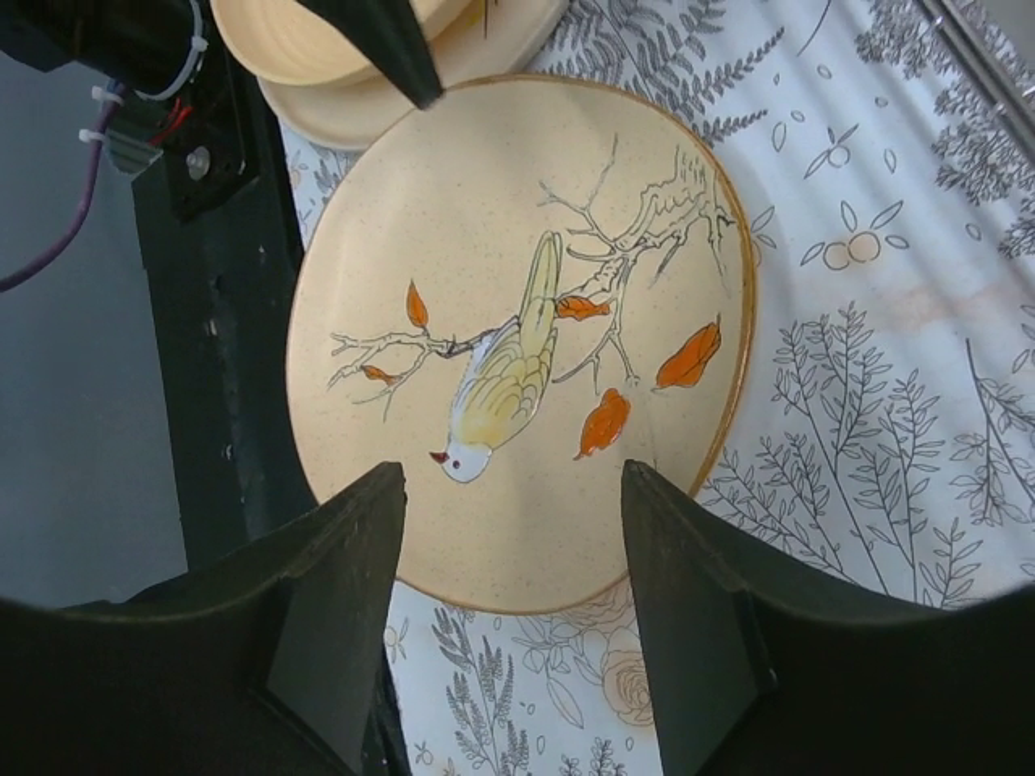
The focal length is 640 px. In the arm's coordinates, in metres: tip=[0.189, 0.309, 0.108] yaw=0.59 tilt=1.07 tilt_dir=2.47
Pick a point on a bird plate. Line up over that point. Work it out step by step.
Bird plate: at (523, 316)
Going straight down, the gripper lands at: (641, 473)
Error right in the picture ≈ -0.042 m
Error up in the picture ≈ 0.061 m
Picture right, in the arm's axes = (cos(yaw), sin(yaw)) = (cos(0.59), sin(0.59)) = (0.831, 0.556)
Picture up, in the arm's axes = (-sin(yaw), cos(yaw)) = (-0.556, 0.831)
Move = error right × picture right + error up × picture up = -0.042 × (0.831, 0.556) + 0.061 × (-0.556, 0.831) = (-0.069, 0.027) m
Goal = tip + move = (0.189, 0.309) + (-0.069, 0.027) = (0.120, 0.336) m
Length of the move = √((-0.069)² + 0.027²) = 0.074 m
Lined up before moving (within 0.02 m)? 0.074 ≥ 0.02, so no
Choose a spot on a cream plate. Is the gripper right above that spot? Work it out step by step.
Cream plate: at (335, 117)
Going straight down, the gripper lands at: (641, 473)
Error right in the picture ≈ -0.139 m
Error up in the picture ≈ 0.166 m
Picture right, in the arm's axes = (cos(yaw), sin(yaw)) = (cos(0.59), sin(0.59)) = (0.831, 0.556)
Picture up, in the arm's axes = (-sin(yaw), cos(yaw)) = (-0.556, 0.831)
Move = error right × picture right + error up × picture up = -0.139 × (0.831, 0.556) + 0.166 × (-0.556, 0.831) = (-0.208, 0.061) m
Goal = tip + move = (0.189, 0.309) + (-0.208, 0.061) = (-0.019, 0.370) m
Length of the move = √((-0.208)² + 0.061²) = 0.217 m
Lined up (within 0.02 m)? 0.217 ≥ 0.02, so no
